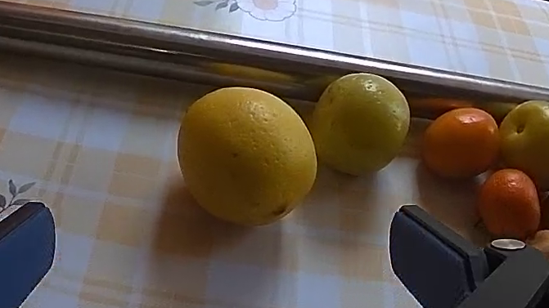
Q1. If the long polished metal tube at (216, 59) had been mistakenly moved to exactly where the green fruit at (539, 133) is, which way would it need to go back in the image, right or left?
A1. left

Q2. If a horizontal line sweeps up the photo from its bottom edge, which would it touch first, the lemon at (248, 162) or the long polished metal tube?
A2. the lemon

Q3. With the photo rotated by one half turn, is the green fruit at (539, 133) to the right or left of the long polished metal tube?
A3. left

